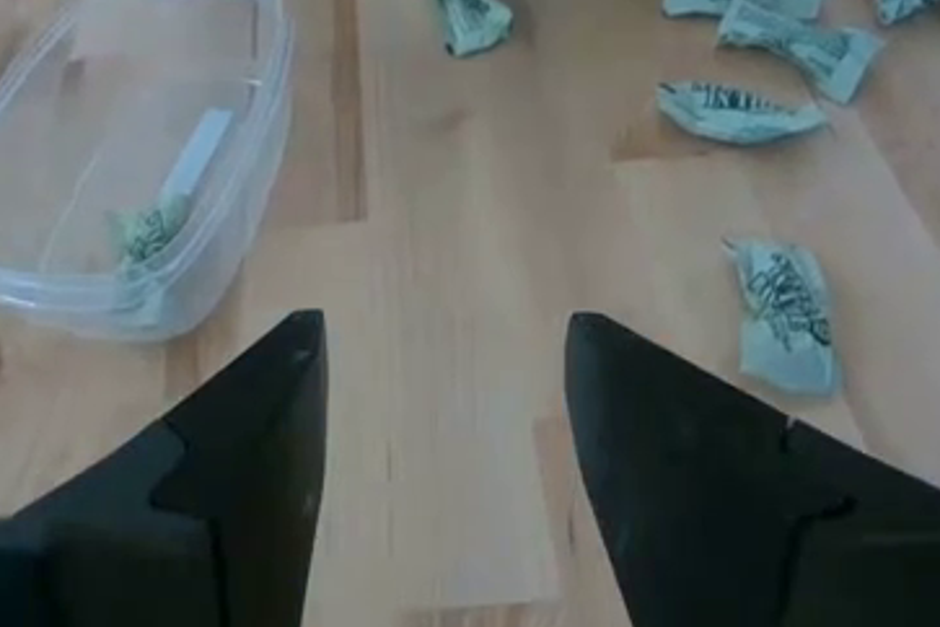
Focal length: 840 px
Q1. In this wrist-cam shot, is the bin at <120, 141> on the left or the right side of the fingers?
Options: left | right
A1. left

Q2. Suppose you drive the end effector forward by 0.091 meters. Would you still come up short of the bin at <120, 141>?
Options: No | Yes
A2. Yes

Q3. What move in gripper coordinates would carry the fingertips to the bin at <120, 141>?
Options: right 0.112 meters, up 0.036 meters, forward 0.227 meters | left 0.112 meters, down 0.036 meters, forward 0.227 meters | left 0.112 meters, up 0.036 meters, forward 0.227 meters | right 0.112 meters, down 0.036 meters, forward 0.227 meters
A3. left 0.112 meters, down 0.036 meters, forward 0.227 meters

